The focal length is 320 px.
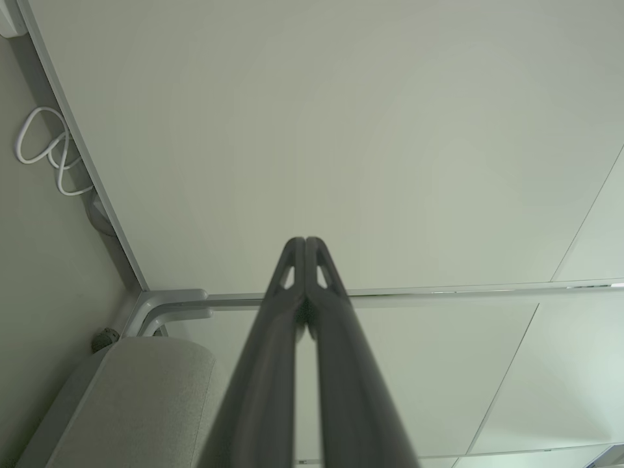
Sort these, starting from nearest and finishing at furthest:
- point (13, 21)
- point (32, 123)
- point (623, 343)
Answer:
1. point (13, 21)
2. point (32, 123)
3. point (623, 343)

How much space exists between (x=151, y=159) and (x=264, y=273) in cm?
40.2

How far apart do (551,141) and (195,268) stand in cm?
91.4

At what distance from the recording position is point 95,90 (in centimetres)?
60.0

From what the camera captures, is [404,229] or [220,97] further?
[404,229]

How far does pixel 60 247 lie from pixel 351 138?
68.3cm

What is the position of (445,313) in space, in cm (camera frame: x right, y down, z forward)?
(40.5, 24.0, 96.4)

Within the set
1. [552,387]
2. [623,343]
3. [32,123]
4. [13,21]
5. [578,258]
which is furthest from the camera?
[552,387]

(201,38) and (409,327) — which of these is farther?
(409,327)

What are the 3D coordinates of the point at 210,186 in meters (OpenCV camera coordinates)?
(-0.232, -0.110, 0.727)

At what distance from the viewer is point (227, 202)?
753 mm

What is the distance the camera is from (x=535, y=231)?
0.807 meters

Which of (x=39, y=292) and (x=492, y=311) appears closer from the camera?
(x=39, y=292)

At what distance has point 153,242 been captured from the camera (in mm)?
821

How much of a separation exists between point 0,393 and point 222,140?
60.9cm

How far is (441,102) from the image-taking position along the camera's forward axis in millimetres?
622

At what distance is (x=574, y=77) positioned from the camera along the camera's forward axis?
1.935ft

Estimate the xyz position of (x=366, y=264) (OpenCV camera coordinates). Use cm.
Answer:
(15.1, 8.3, 87.1)

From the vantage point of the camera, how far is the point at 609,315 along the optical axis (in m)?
0.957

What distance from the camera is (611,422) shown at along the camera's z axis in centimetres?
138.8

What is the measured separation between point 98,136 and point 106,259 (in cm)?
35.9

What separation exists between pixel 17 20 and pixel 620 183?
1324 mm

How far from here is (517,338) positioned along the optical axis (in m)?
1.034
